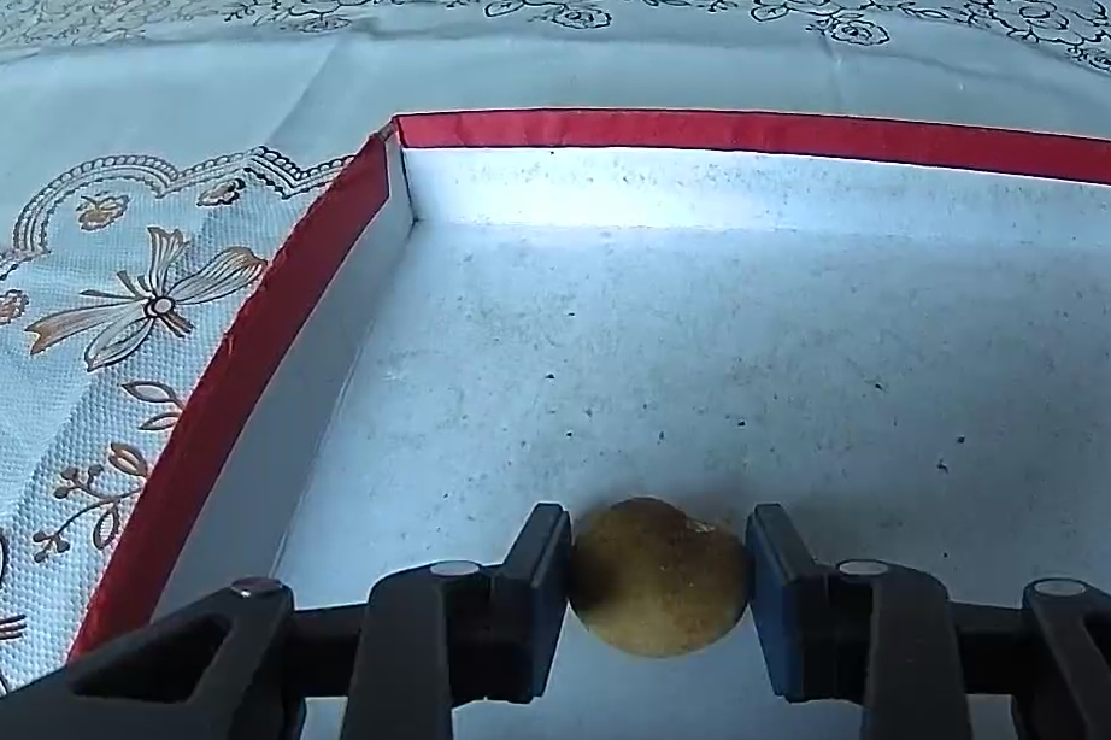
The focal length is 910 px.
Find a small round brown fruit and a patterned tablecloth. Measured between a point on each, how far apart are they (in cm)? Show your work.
Small round brown fruit: at (662, 593), depth ≈ 13.3 cm
Patterned tablecloth: at (1, 279), depth ≈ 24.2 cm
Offset across the image ≈ 22.4 cm
Depth offset = 24.2 − 13.3 = 10.9 cm
Total distance = √(offset across the image² + depth offset²) = √(22.4² + 10.9²) = 24.9 cm
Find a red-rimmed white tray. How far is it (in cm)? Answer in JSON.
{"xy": [860, 135], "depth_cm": 23.8}
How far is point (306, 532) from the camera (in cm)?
17.4
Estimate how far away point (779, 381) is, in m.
0.21
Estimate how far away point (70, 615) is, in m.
0.15
